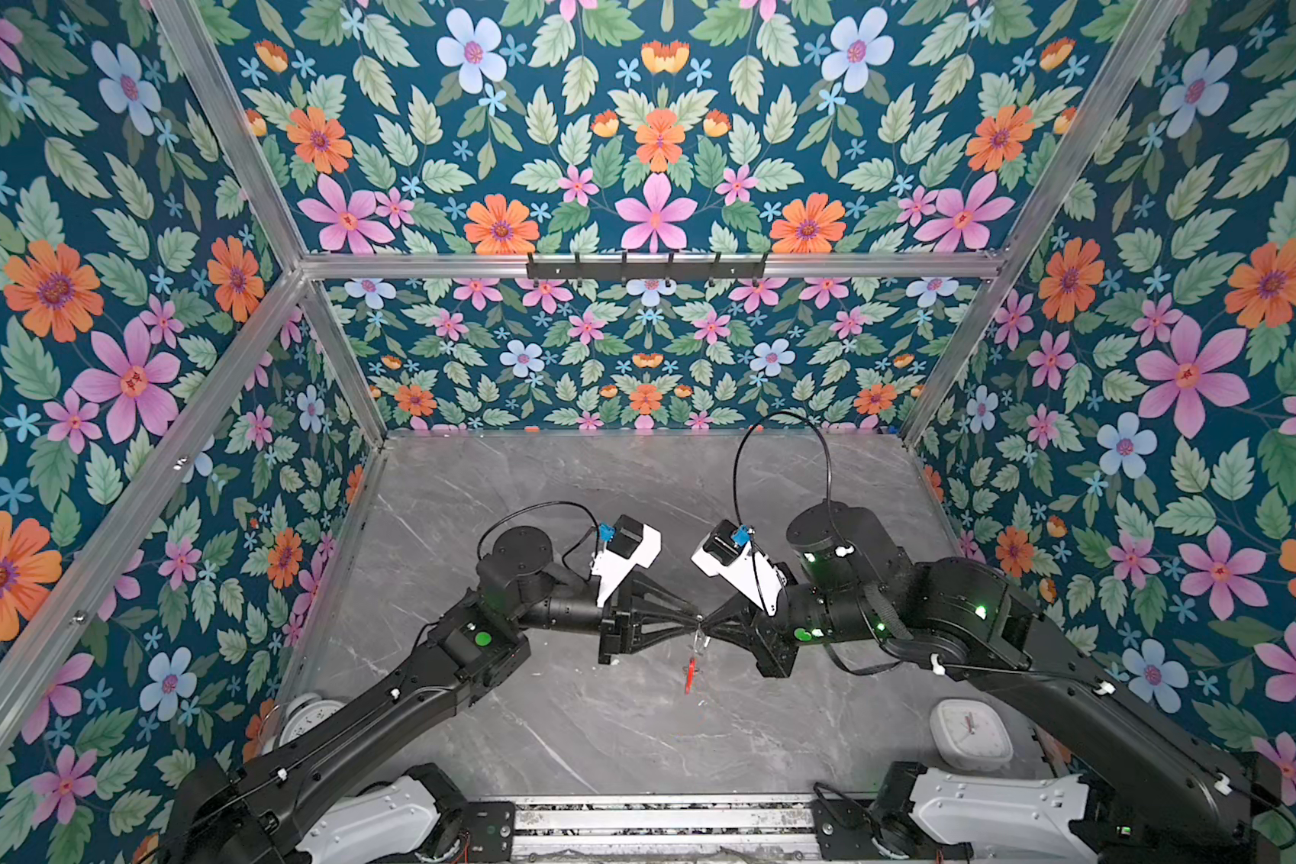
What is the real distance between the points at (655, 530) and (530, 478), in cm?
63.2
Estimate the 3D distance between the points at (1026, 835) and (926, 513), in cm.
67.1
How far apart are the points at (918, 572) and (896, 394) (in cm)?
85.0
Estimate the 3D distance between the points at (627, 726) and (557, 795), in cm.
13.7
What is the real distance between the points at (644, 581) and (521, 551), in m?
0.143
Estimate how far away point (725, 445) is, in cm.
122.2
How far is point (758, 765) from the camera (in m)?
0.813
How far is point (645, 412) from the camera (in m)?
1.238
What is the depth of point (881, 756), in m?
0.822
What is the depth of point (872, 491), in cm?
113.8
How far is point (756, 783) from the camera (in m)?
0.796
